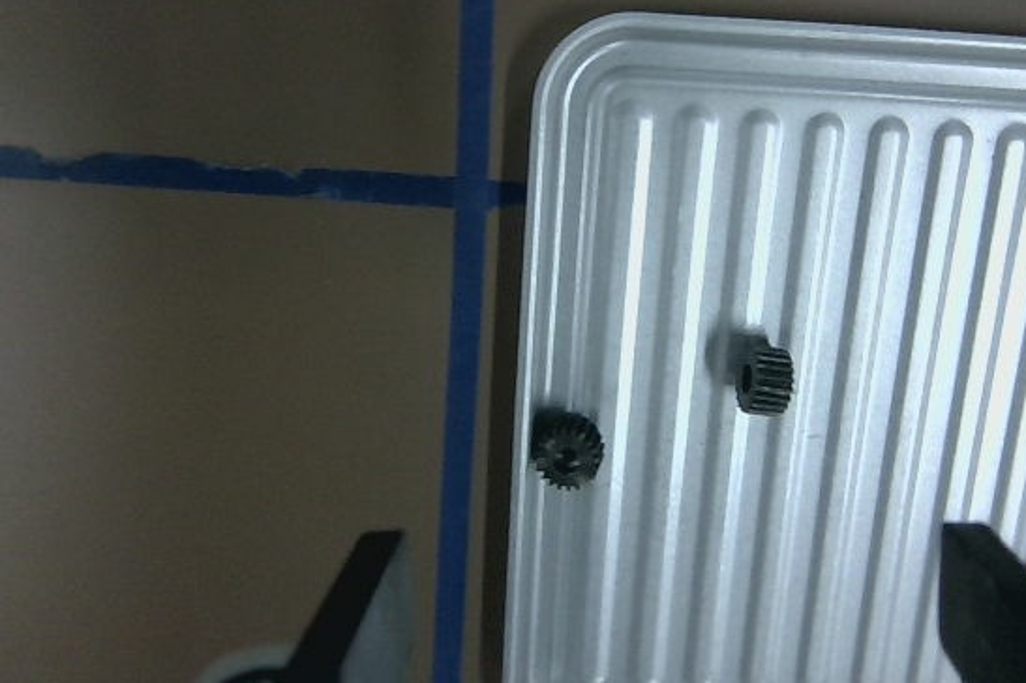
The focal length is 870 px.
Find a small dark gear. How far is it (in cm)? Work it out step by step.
Pixel: (569, 447)
Endpoints: (567, 413), (567, 488)
Span in the image = 488 - 413 = 75 px
Physical span ~ 2.4 cm
Depth = focal length * physical span / span in the image = 870 * 2.4 / 75 = 27.8 cm
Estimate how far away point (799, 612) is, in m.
0.31
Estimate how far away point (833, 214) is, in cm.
27.7
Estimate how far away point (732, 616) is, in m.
0.31
